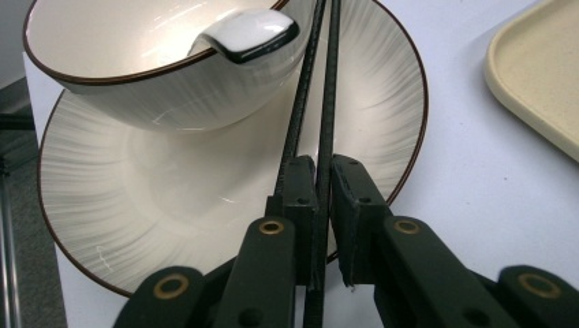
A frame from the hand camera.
Can you tell how far the plate near <205, 205> is from the camera?
141 millimeters.
Could you work out the distance between the plate near <205, 205> and the bowl near <137, 75>?
71 millimeters.
Report the depth value at the bowl near <137, 75>.
88 millimeters.
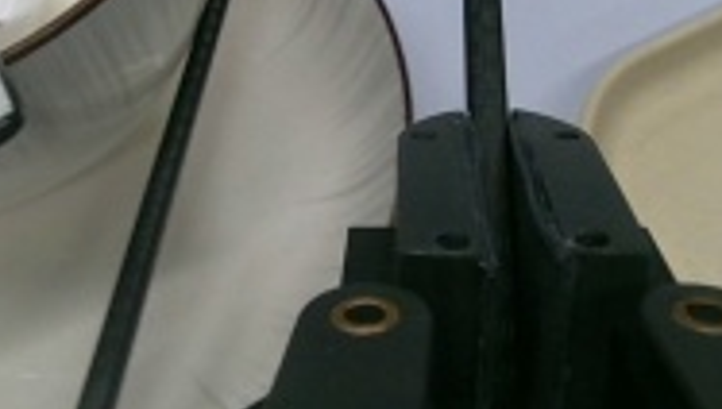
Can you tell how far pixel <113, 9> is from the camera?
142 millimeters.
Could you work out the distance between pixel <28, 229> and pixel <291, 67>?
71 millimeters.
Report the depth value at pixel <67, 75>.
142 millimeters.
